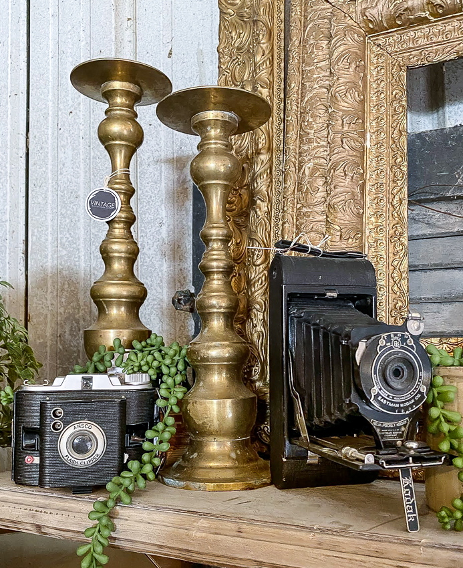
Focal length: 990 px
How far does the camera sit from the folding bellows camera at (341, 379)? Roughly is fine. The range from the camera to the folding bellows camera at (341, 379) is 758 mm.
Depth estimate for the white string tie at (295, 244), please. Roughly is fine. The white string tie at (295, 244) appears at a camera distance of 872 mm.
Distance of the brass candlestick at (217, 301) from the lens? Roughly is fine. The photo places the brass candlestick at (217, 301) at a depth of 883 mm.
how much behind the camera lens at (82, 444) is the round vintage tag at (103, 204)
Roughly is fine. The range offset of the round vintage tag at (103, 204) beyond the camera lens at (82, 444) is 127 mm.
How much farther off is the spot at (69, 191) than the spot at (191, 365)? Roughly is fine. From the camera, the spot at (69, 191) is more distant than the spot at (191, 365) by 245 mm.
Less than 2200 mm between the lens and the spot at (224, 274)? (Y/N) Y.
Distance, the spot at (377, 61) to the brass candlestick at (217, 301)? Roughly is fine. Taking depth into account, the spot at (377, 61) and the brass candlestick at (217, 301) are 289 mm apart.
